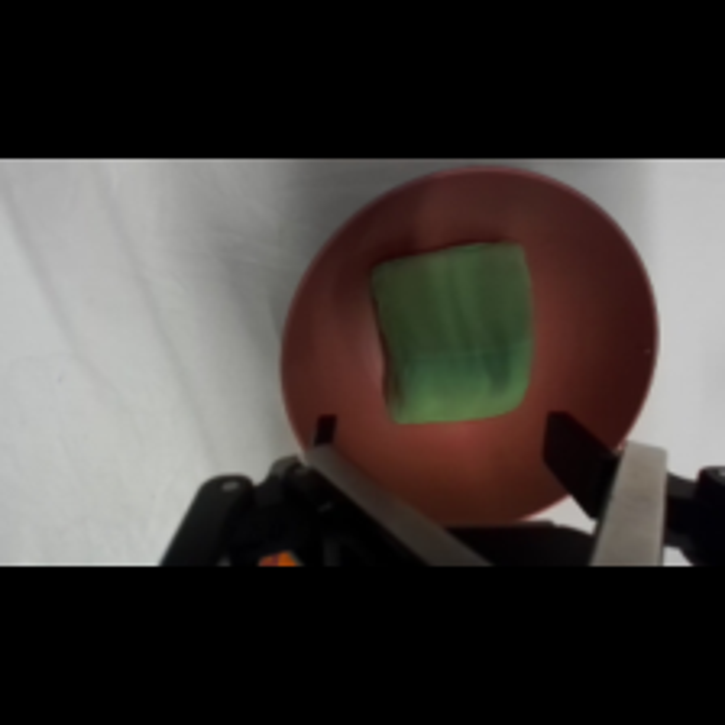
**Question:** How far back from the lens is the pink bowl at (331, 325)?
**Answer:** Estimated at 206 millimetres.

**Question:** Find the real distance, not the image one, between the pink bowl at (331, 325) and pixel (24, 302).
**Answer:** ~171 millimetres

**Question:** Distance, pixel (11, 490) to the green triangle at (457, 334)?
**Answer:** They're about 289 millimetres apart.

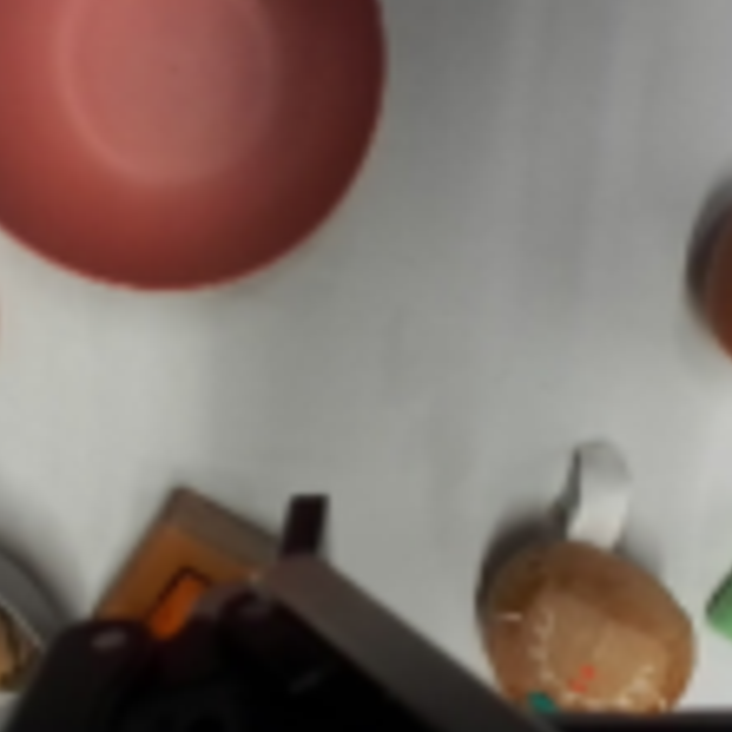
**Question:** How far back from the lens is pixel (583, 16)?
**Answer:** Estimated at 359 millimetres.

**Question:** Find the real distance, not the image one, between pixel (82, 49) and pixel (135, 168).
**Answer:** ~52 millimetres

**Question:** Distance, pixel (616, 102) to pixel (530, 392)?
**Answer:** They're about 142 millimetres apart.

